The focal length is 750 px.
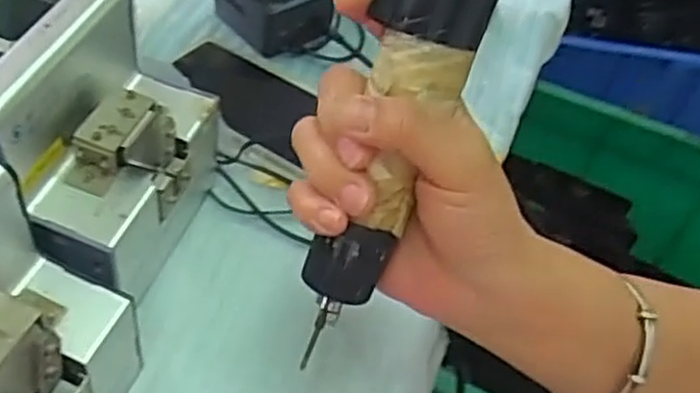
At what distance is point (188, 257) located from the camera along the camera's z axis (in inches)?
18.01

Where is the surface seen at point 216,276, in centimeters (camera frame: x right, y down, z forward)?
(-8.1, 4.9, 45.2)

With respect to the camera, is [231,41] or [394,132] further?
[231,41]

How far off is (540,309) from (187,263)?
21.2 centimetres

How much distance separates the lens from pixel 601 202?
1.055m

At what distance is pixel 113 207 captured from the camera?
14.99 inches

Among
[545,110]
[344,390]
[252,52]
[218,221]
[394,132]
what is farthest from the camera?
[545,110]

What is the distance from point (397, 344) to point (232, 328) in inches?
3.77

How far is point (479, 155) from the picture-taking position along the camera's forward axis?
0.293m

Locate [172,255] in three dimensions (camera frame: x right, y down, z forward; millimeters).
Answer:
(-110, 37, 457)

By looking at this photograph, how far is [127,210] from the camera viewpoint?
0.381 meters

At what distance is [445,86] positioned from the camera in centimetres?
30.3

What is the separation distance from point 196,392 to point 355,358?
0.304 ft

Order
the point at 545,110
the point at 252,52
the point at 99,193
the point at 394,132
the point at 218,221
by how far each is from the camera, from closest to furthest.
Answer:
the point at 394,132 < the point at 99,193 < the point at 218,221 < the point at 252,52 < the point at 545,110

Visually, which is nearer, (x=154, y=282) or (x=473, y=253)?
(x=473, y=253)

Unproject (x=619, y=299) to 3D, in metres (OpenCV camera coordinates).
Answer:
(0.122, 0.047, 0.365)

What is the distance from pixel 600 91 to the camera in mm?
1341

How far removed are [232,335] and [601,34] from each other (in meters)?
1.066

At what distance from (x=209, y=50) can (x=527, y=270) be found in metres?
0.330

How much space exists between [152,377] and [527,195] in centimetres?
71.9

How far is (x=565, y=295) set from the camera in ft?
1.154

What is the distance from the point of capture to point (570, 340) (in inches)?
14.14

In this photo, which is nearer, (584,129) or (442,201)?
(442,201)
